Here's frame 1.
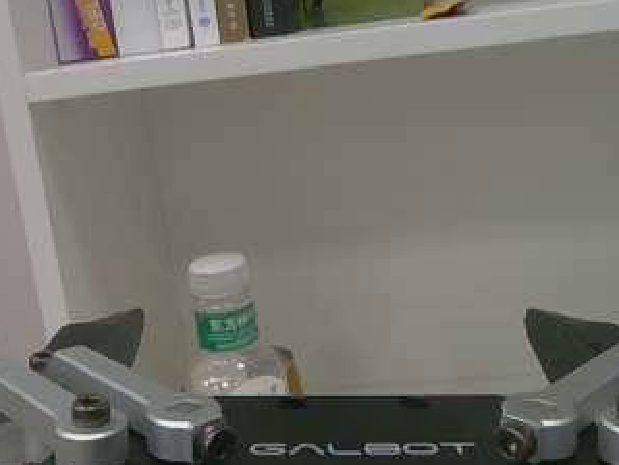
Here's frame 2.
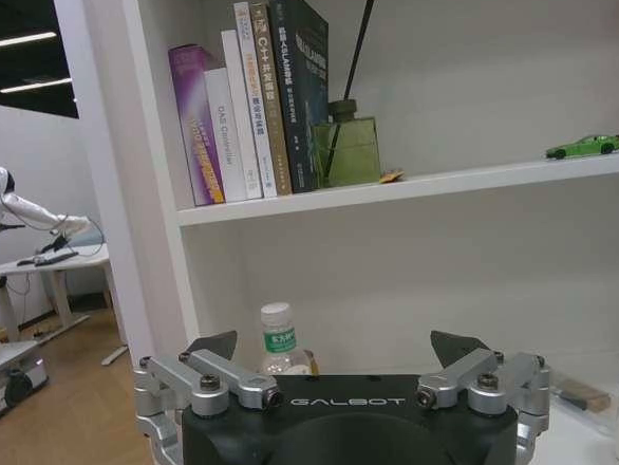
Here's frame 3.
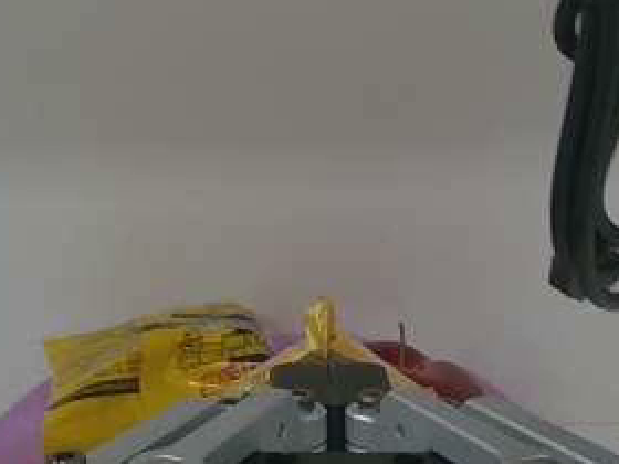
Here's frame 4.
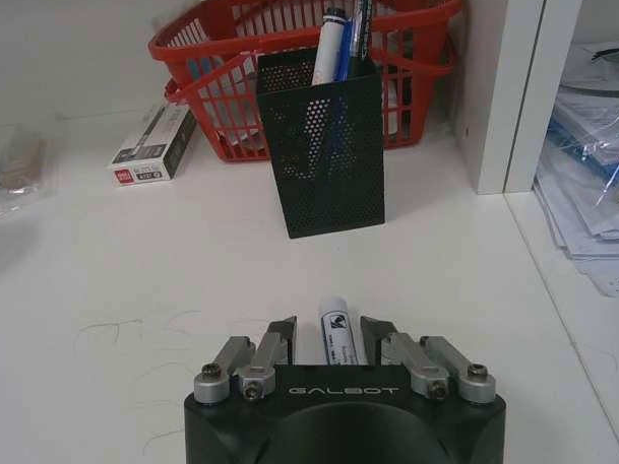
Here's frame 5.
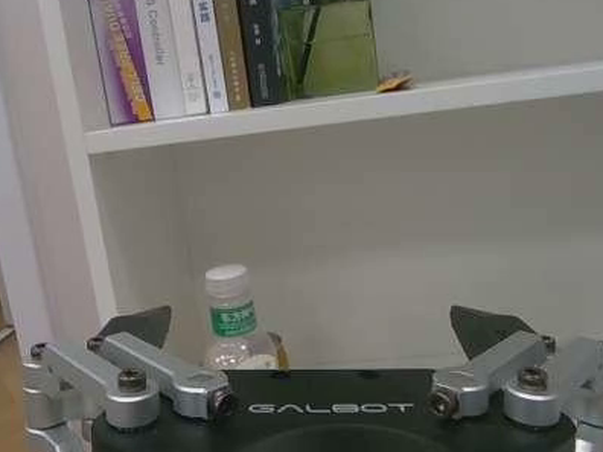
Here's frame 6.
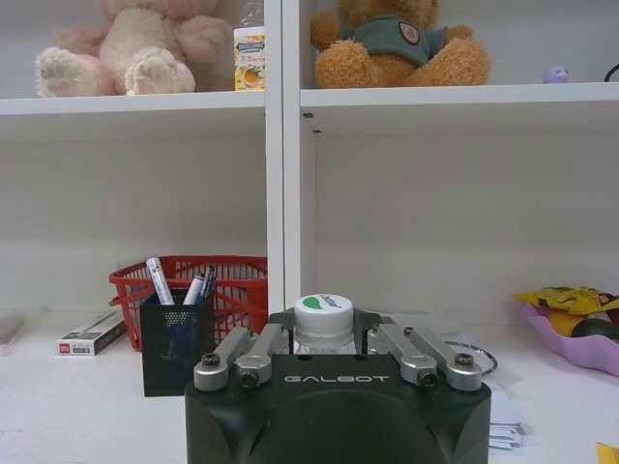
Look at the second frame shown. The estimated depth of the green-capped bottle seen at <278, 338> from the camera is 54 cm.
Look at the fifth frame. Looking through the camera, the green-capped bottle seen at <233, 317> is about 54 cm away.
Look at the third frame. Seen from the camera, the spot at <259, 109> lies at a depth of 39 cm.
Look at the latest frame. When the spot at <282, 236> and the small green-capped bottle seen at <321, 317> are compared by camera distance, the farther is the spot at <282, 236>.
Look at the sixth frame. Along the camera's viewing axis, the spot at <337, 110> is 43 cm out.
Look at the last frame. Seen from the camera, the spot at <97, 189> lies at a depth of 70 cm.
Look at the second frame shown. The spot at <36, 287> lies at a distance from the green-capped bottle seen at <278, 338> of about 443 cm.
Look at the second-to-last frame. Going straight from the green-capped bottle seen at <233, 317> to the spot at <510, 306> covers 38 cm.
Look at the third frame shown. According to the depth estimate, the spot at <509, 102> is 39 cm from the camera.
